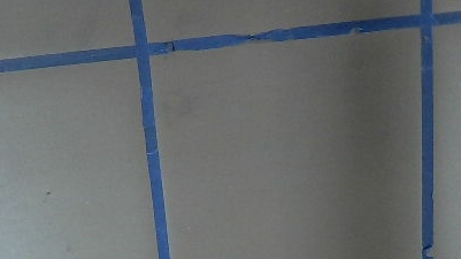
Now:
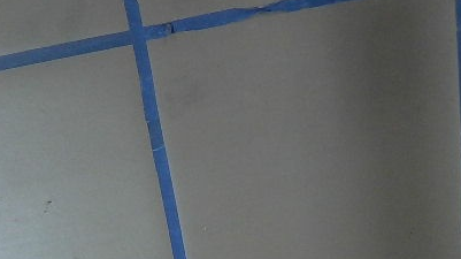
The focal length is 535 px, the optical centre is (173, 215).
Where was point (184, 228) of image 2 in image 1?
[170, 227]
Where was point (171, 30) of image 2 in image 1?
[172, 48]
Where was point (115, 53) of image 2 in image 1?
[121, 64]
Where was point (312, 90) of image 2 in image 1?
[292, 111]
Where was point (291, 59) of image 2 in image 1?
[276, 82]
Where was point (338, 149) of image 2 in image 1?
[313, 166]
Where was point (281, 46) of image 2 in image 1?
[267, 71]
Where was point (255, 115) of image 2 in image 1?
[241, 130]
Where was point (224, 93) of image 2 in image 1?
[215, 108]
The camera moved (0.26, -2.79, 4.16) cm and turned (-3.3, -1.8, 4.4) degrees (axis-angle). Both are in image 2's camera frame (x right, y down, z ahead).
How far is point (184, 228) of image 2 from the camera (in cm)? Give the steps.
Same point in image 1: (170, 227)
Lens distortion: small
Corrected for the turn = (170, 227) rotated by (3.3, 1.8, -4.4) degrees = (187, 196)
Shift in y = 196 - 228 = -32 px
Pixels from centre = 196 - 215 = -19 px
Depth = (focal length · move down - pixels from centre · move ahead) / shift = (535 · (-2.79) - (-19) · 4.16) / (-32) = (-1492.65 - (-79.04)) / (-32) = -1413.61 / (-32) = 44.2 cm
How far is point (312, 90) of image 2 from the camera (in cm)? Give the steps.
Same point in image 1: (292, 111)
Lens distortion: small
Corrected for the turn = (292, 111) rotated by (3.3, 1.8, -4.4) degrees = (302, 68)
Shift in y = 68 - 90 = -22 px
Pixels from centre = 68 - 215 = -147 px
Depth = (focal length · move down - pixels from centre · move ahead) / shift = (535 · (-2.79) - (-147) · 4.16) / (-22) = (-1492.65 - (-611.52)) / (-22) = -881.13 / (-22) = 40.1 cm
